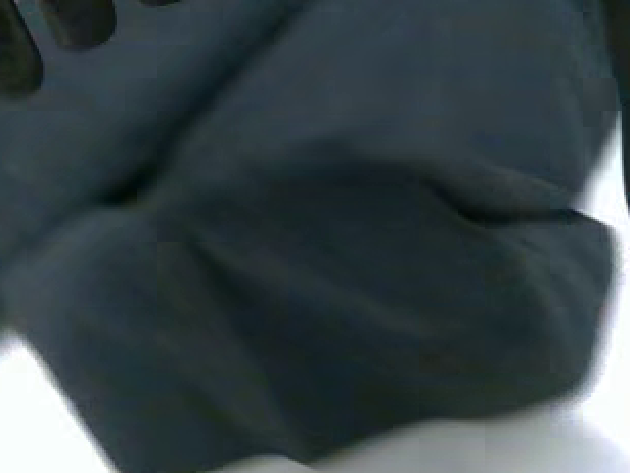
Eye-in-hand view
(1) For the log: distance between the spot at pixel 25,400 and the spot at pixel 35,435 (meters)? Number only.
Solution: 0.019
(2) Please report the distance between the lens and the spot at pixel 25,400. Use meters. Number only.
Solution: 0.298
(3) Need the closer of the spot at pixel 588,457 and the spot at pixel 54,453 to the camera.
Solution: spot at pixel 588,457
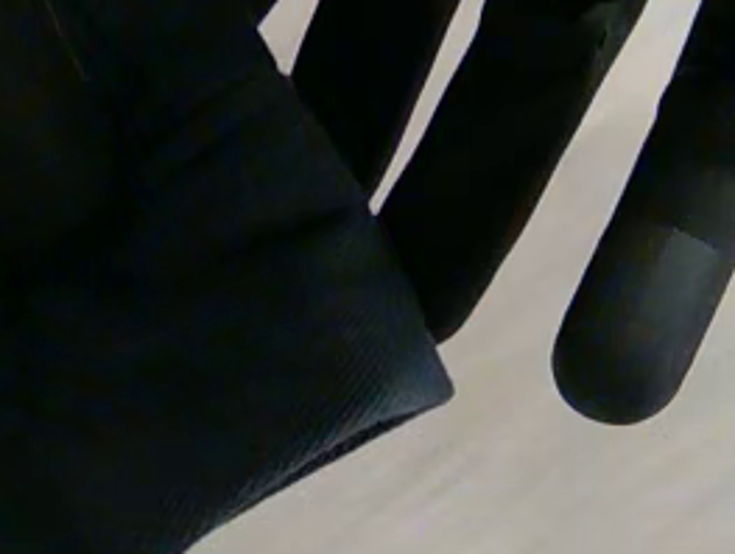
(4) For the log: distance between the spot at pixel 535,451 and the spot at pixel 540,283 (meters)? Number only.
Solution: 0.081
(5) Please report the distance between the lens and the spot at pixel 708,505. Use meters. Number only.
Solution: 0.529
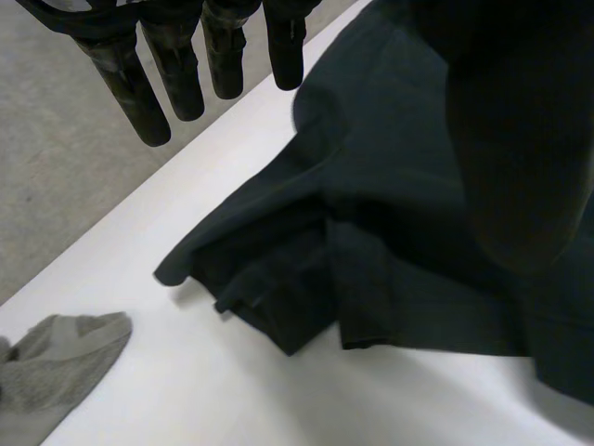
(6) For the log: distance between the spot at pixel 33,64 and the spot at pixel 120,156 (meters)? Number only.
Solution: 0.179
(7) Please report the distance between the lens and the spot at pixel 121,312. Use meters. Number only.
Solution: 0.383
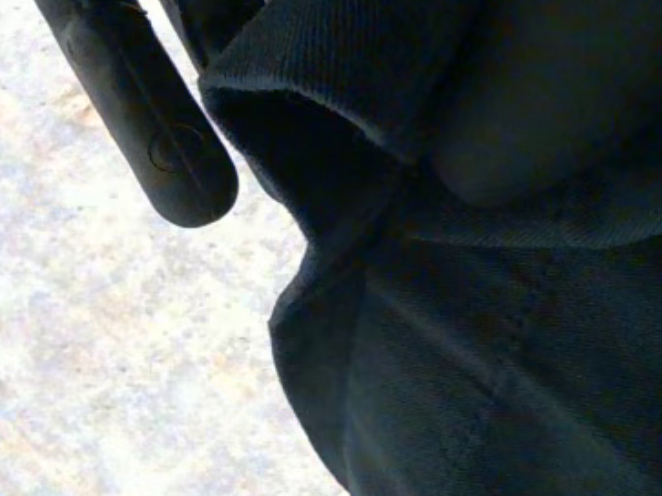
(8) For the log: distance between the spot at pixel 172,294 and the spot at pixel 248,241 (meters)? Number only.
Solution: 0.077
(9) Please report the distance between the lens and the spot at pixel 88,101. Use meters. Number only.
Solution: 0.580
